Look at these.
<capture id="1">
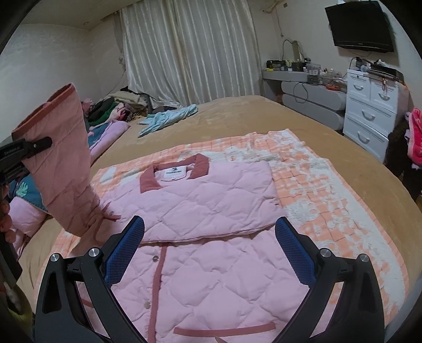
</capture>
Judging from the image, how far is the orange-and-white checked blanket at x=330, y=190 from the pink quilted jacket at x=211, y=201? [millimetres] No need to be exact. 309
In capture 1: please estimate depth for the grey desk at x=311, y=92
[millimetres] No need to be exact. 1307
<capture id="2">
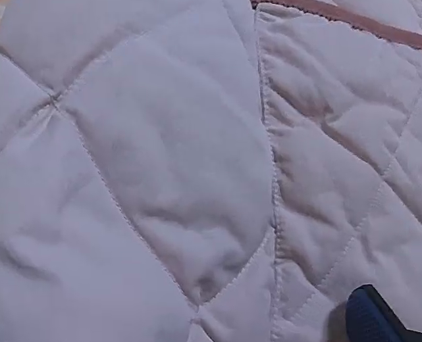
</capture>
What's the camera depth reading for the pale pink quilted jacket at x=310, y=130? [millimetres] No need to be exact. 128
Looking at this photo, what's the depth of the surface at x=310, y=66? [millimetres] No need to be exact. 138
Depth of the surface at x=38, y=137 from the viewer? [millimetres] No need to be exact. 91
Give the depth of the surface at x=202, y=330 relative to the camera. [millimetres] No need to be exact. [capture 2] 101
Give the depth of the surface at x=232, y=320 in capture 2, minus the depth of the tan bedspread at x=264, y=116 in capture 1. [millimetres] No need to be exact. -779
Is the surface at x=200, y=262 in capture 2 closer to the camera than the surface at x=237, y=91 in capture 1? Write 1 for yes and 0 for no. 1
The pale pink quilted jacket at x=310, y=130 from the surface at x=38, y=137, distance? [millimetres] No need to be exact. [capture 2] 82
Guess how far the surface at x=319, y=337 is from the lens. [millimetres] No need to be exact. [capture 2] 110
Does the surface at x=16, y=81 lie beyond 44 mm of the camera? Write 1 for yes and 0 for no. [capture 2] 1
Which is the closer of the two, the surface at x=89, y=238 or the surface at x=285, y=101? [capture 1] surface at x=89, y=238
